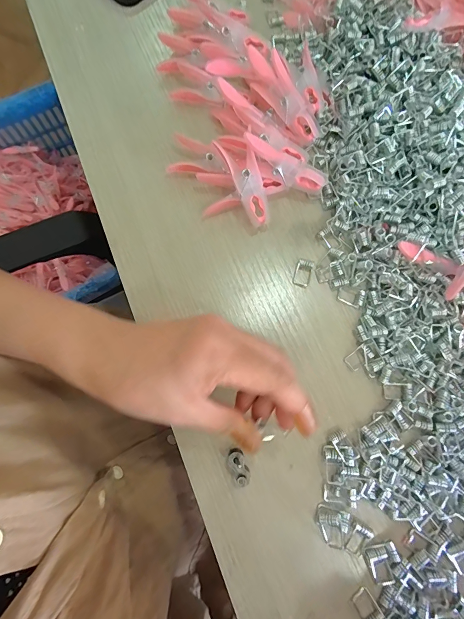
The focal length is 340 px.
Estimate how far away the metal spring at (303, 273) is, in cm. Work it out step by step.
Opposite edges: (307, 259), (298, 287)
Real span ≈ 2.5 cm
Span in pixels = √((307 - 298)² + (287 - 259)²) = 29 px
Depth = focal length · real span / span in pixels = 340 · 2.5 / 29 = 29.3 cm
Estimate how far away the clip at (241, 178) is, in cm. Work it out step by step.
Opposite edges: (216, 140), (258, 228)
Real span ≈ 8.2 cm
Span in pixels = √((258 - 216)² + (228 - 140)²) = 98 px
Depth = focal length · real span / span in pixels = 340 · 8.2 / 98 = 28.4 cm
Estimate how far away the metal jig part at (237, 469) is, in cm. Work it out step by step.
Opposite edges: (230, 448), (244, 486)
Real span ≈ 3.0 cm
Span in pixels = √((244 - 230)² + (486 - 448)²) = 40 px
Depth = focal length · real span / span in pixels = 340 · 3.0 / 40 = 25.5 cm
